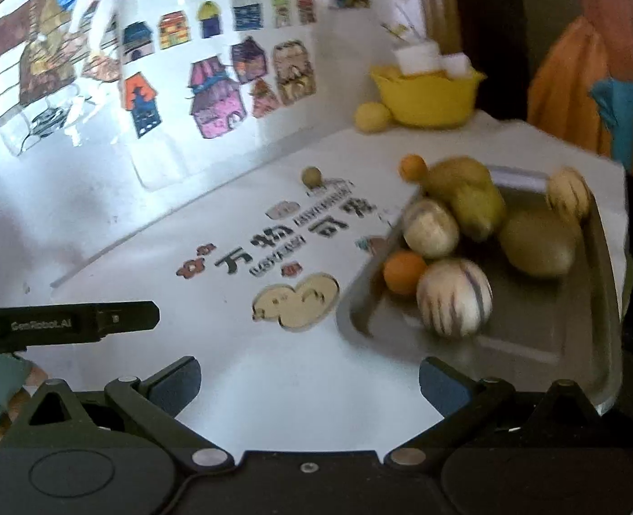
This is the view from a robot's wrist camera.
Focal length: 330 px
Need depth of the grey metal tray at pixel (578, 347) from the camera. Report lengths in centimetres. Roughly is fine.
18 cm
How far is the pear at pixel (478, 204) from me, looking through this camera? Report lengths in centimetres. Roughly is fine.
26 cm
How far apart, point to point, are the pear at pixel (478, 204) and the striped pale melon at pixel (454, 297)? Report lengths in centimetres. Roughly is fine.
11 cm
